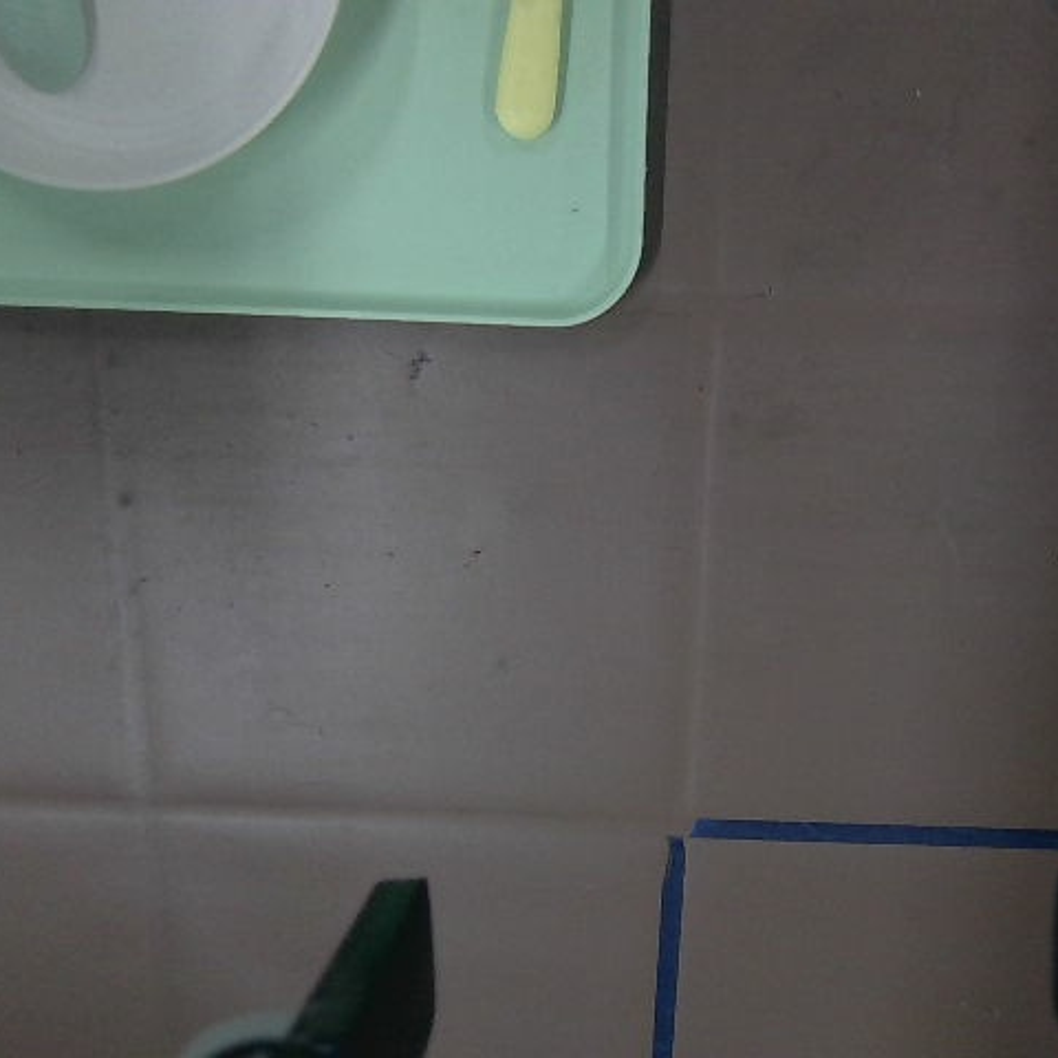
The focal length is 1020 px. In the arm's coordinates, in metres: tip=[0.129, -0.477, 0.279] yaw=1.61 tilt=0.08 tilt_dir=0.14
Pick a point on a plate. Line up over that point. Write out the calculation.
Plate: at (184, 78)
Where the gripper would land: (688, 545)
Error right in the picture: about -0.189 m
Error up in the picture: about 0.189 m
Picture right, in the arm's axes = (cos(yaw), sin(yaw)) = (cos(1.61), sin(1.61)) = (-0.039, 0.999)
Picture up, in the arm's axes = (-sin(yaw), cos(yaw)) = (-0.999, -0.039)
Move = error right * picture right + error up * picture up = -0.189 * (-0.039, 0.999) + 0.189 * (-0.999, -0.039) = (-0.181, -0.196) m
Goal = tip + move = (0.129, -0.477) + (-0.181, -0.196) = (-0.052, -0.673) m
Distance to move = sqrt((-0.181)^2 + (-0.196)^2) = 0.267 m
Lined up already (within 0.02 m)? 0.267 >= 0.02, so no
